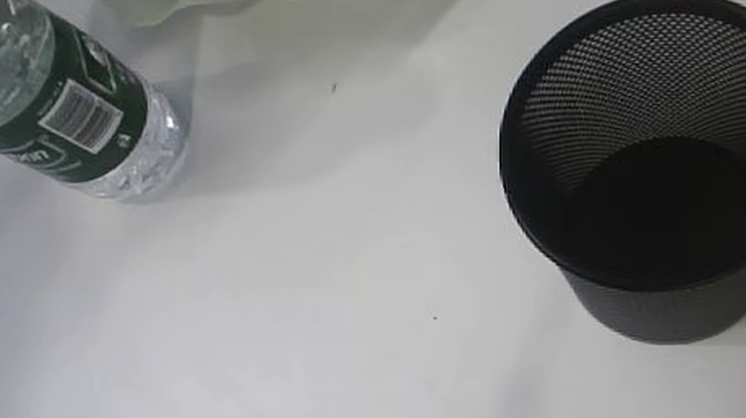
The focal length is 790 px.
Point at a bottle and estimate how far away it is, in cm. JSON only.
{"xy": [42, 96], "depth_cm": 29.5}
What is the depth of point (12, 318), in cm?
38.3
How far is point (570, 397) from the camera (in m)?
0.304
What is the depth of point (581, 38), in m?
0.224
